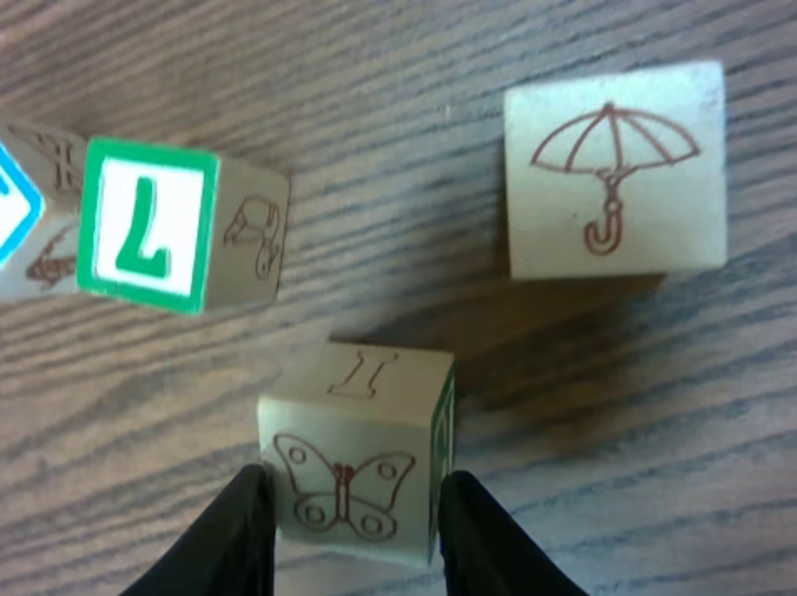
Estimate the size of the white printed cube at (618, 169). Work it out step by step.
True size: about 3.0 cm
Opposite edges: (507, 176), (724, 164)
Size in pixels = sqrt((724 - 507)^2 + (176 - 164)^2) = 217 px
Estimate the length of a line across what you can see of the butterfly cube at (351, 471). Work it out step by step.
True size: about 4.1 cm
Opposite edges: (345, 551), (362, 346)
Size in pixels = sqrt((362 - 345)^2 + (551 - 346)^2) = 206 px
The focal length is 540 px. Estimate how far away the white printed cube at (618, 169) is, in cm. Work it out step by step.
Depth = focal length * true size / size in pixels = 540 * 3.0 / 217 = 7.5 cm
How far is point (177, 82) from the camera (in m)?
0.132
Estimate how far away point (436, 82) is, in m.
0.115
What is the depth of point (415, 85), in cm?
11.7
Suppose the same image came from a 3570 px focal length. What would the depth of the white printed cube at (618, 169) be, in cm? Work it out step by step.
Depth = focal length * true size / size in pixels = 3570 * 3.0 / 217 = 49.4 cm
